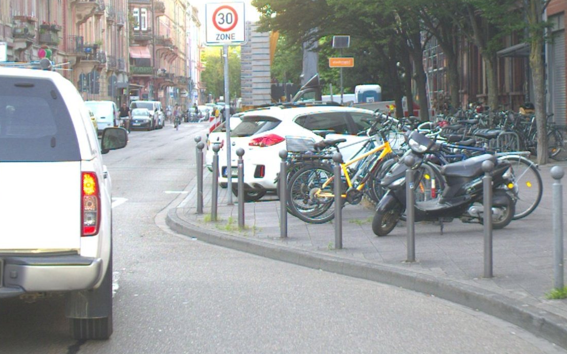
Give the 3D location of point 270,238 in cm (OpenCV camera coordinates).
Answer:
(-14, 66, 1890)

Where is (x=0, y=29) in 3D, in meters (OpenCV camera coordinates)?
(-11.31, -5.83, 69.74)

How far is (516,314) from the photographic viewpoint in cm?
1274

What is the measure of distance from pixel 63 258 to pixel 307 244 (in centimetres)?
816

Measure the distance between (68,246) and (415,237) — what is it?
866 cm

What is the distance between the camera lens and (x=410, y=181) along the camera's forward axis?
1813 centimetres

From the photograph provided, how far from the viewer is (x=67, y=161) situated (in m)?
10.1

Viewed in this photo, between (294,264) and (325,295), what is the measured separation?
2.90m

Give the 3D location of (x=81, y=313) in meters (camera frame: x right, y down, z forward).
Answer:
(-1.22, 0.82, 10.59)

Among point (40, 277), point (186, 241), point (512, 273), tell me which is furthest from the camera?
point (186, 241)

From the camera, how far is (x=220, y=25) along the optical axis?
24772 mm

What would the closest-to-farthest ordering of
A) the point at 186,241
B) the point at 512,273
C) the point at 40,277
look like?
the point at 40,277 < the point at 512,273 < the point at 186,241

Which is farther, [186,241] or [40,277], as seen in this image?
[186,241]

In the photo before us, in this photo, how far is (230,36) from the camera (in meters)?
25.1

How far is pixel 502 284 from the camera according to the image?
555 inches

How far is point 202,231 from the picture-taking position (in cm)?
2103

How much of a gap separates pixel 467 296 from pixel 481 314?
722mm

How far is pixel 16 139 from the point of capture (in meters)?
11.5

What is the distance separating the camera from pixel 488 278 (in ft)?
47.7

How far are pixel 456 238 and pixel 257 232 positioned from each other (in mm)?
2677

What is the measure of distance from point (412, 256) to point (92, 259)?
685cm

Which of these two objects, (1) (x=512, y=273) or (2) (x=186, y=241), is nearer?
(1) (x=512, y=273)
